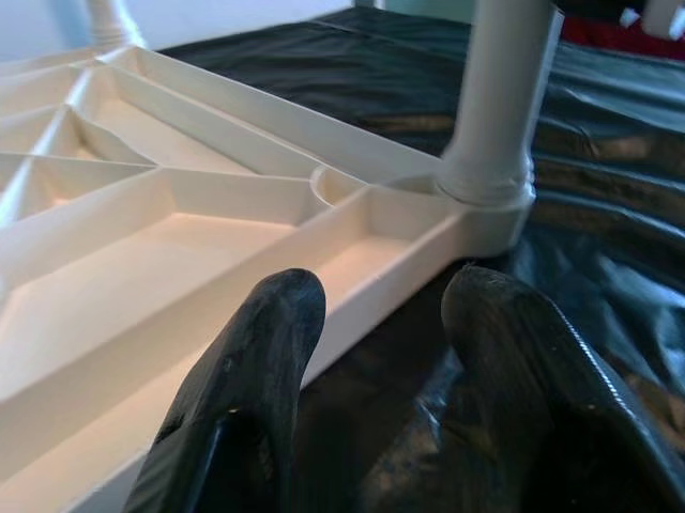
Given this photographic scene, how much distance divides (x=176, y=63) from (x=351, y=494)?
1.368 feet

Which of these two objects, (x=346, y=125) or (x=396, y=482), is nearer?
(x=396, y=482)

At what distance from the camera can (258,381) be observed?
0.205ft

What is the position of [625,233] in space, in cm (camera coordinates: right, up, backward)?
(16.2, 1.3, -25.0)

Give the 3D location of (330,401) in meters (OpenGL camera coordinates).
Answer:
(-0.007, -0.057, -0.167)

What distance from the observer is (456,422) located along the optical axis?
158mm

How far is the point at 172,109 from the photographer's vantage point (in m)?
0.359

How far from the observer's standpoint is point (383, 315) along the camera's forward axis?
19.9 centimetres

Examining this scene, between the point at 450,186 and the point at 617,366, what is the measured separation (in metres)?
0.115

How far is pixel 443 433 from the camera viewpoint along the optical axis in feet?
0.509

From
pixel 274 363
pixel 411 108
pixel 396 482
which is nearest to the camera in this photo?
pixel 274 363

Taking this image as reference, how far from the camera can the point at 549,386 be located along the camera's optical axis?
6.0cm

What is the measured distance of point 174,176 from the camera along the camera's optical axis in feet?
0.847

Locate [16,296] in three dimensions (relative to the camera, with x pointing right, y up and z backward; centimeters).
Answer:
(-16.4, -2.0, -21.1)

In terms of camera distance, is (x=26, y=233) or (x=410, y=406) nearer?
(x=410, y=406)

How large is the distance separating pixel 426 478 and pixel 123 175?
239 millimetres

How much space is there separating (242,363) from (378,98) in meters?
0.396

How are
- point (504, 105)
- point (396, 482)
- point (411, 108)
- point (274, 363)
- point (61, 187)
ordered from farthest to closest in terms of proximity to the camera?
point (411, 108) → point (61, 187) → point (504, 105) → point (396, 482) → point (274, 363)

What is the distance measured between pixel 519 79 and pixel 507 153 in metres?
0.036

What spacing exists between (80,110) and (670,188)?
1.459ft

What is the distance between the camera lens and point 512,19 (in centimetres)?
17.9

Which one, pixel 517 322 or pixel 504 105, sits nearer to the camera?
pixel 517 322

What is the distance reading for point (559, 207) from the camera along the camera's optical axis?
0.271 m
